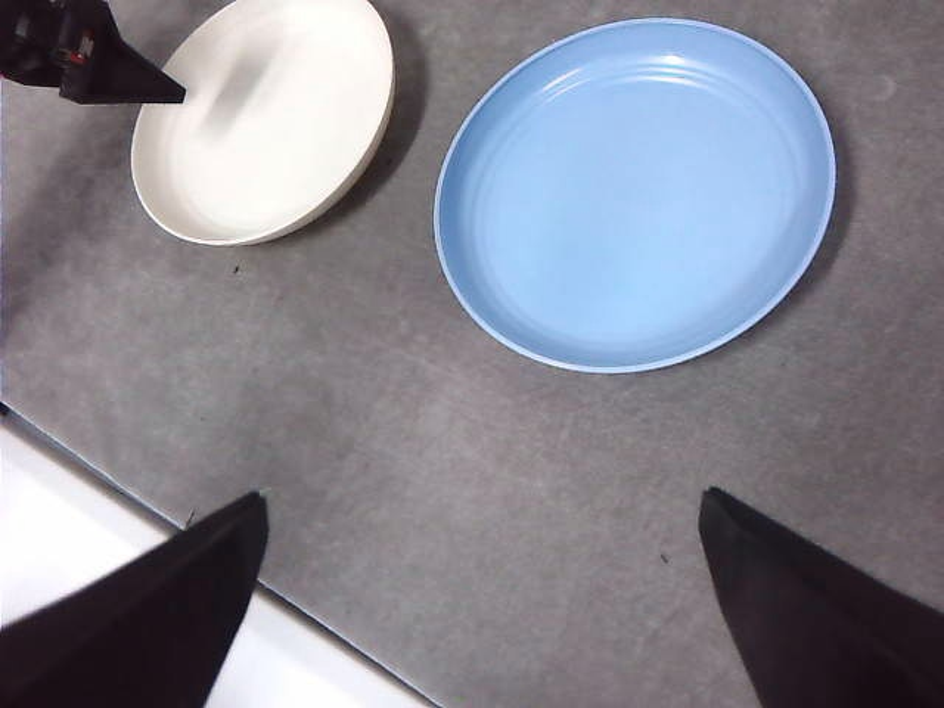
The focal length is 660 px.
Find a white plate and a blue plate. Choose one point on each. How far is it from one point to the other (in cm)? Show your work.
White plate: pixel (266, 118), depth ≈ 46.3 cm
Blue plate: pixel (636, 191), depth ≈ 36.1 cm
Gap in the image plane ≈ 24.5 cm
Depth gap = 46.3 - 36.1 = 10.2 cm
Distance = √(gap in the image plane² + depth gap²) = √(24.5² + 10.2²) = 26.5 cm
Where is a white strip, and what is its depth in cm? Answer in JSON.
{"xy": [65, 537], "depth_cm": 40.9}
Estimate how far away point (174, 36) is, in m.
0.534
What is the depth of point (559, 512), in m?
0.324
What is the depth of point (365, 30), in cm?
44.1
